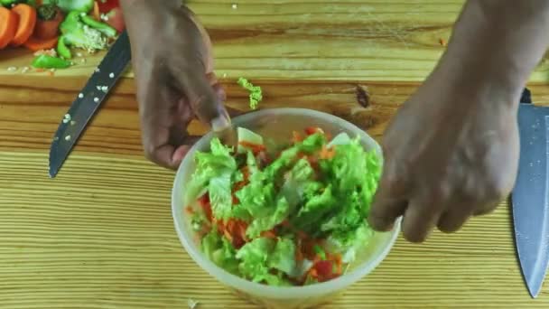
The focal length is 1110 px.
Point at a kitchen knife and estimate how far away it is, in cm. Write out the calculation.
Position in the image: (88, 101)
Opposite edges: (50, 175), (127, 38)
Size in pixels = √((127 − 50)² + (175 − 38)²) = 157 px
Physical size ≈ 16.1 cm
Depth = focal length × physical size ÷ size in pixels = 1110 × 16.1 ÷ 157 = 113.8 cm
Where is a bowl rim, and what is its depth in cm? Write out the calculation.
Position in the image: (271, 288)
Opposite edges: (186, 154), (352, 283)
Size in pixels = √((352 − 186)² + (283 − 154)²) = 210 px
Physical size ≈ 17.8 cm
Depth = focal length × physical size ÷ size in pixels = 1110 × 17.8 ÷ 210 = 94.1 cm
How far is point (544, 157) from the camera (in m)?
1.075
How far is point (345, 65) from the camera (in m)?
1.175
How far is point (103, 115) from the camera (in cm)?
113.0
